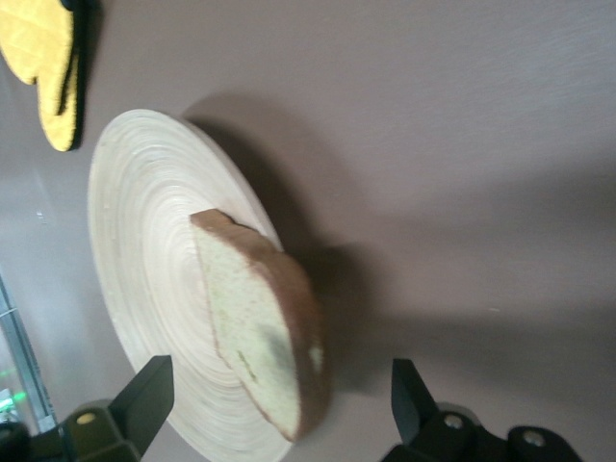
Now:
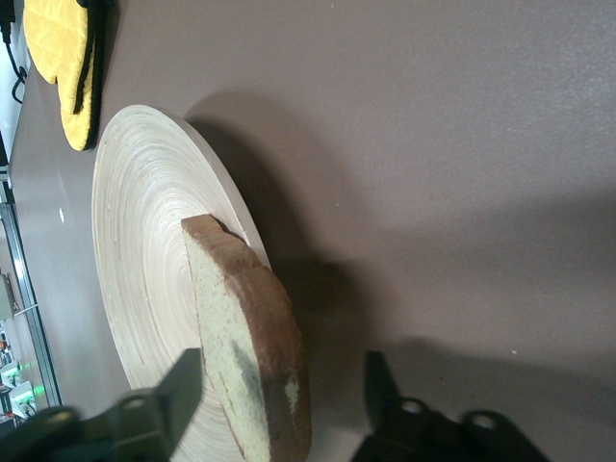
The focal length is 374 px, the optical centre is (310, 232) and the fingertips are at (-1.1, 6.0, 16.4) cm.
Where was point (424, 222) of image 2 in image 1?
[417, 207]
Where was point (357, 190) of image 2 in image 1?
[355, 181]
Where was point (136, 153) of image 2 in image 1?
[135, 154]
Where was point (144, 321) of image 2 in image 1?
[147, 314]
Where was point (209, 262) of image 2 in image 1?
[229, 251]
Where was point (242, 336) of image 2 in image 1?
[269, 312]
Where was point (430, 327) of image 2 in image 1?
[424, 295]
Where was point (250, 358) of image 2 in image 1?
[279, 330]
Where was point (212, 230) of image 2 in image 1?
[222, 223]
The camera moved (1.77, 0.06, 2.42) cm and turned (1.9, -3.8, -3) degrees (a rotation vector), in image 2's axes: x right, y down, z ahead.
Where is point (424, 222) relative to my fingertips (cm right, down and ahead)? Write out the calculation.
Match in image 1: (417, 207)
Lens distortion: small
Without the rotation = (417, 207) rotated by (-1.9, 3.8, 3) degrees = (445, 225)
Disparity in x = 445 - 424 = 21 px
Pixels from centre = 445 - 310 = 135 px
Depth = (focal length × move right - pixels from centre × move ahead) / disparity = (374 × 1.77 - 135 × 2.42) / 21 = (661.98 - 326.7) / 21 = 335.28 / 21 = 16.0 cm
Right of the camera = (x - centre x) × depth / focal length = (424 - 310) × 16.0 / 374 = 4.9 cm
Down from the camera = (y - centre y) × depth / focal length = (222 - 232) × 16.0 / 374 = -0.4 cm
From the fingertips = (right, down, depth) - fingertips = (4.9, -0.4, 16.0) - (-1.1, 6.0, 16.4) = (6.0, -6.4, -0.4) cm
Would closing now pinch that exact spot? no
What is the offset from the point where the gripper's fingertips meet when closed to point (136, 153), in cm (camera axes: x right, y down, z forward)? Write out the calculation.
Match in image 1: (135, 154)
Lens distortion: small
Without the rotation = (135, 154) rotated by (-1.9, 3.8, 3) degrees = (169, 161)
Disparity in x = 169 - 136 = 33 px
Pixels from centre = 169 - 310 = -141 px
Depth = (focal length × move right - pixels from centre × move ahead) / disparity = (374 × 1.77 - (-141) × 2.42) / 33 = (661.98 - (-341.22)) / 33 = 1003.2 / 33 = 30.4 cm
Right of the camera ≈ -14.3 cm
Down from the camera ≈ -6.5 cm
From the fingertips = (right, down, depth) - fingertips = (-14.3, -6.5, 30.4) - (-1.1, 6.0, 16.4) = (-13.2, -12.5, 14.0) cm
Would closing now pinch that exact spot? no
